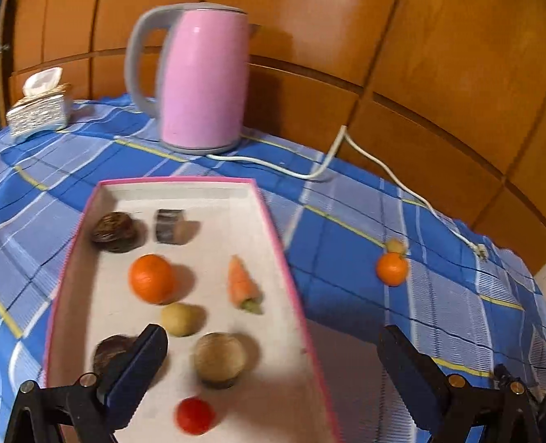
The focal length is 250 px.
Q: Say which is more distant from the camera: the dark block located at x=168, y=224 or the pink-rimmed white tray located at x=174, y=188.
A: the pink-rimmed white tray
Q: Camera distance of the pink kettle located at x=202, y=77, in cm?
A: around 30.3 centimeters
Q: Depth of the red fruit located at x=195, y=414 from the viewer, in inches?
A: around 4.3 inches
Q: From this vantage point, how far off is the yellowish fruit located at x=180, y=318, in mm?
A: around 160 millimeters
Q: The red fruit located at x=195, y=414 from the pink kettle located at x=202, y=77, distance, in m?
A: around 0.375 meters
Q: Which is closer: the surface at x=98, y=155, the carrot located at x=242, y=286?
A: the carrot located at x=242, y=286
